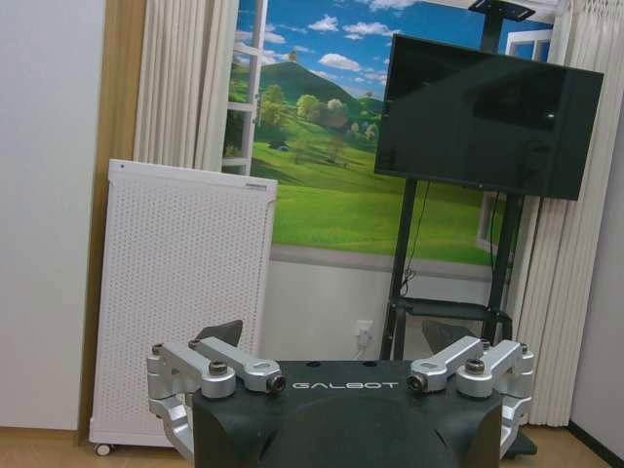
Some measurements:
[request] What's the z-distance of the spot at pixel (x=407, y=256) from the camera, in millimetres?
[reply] ~1947 mm.
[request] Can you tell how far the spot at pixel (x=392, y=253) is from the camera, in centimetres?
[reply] ~193.8 cm.
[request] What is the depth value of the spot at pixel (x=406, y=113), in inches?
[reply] ~62.6 in.
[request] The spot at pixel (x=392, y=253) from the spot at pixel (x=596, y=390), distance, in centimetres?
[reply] ~117.4 cm.
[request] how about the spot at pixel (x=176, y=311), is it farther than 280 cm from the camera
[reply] No.
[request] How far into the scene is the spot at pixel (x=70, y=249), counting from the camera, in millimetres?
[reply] ~1315 mm.
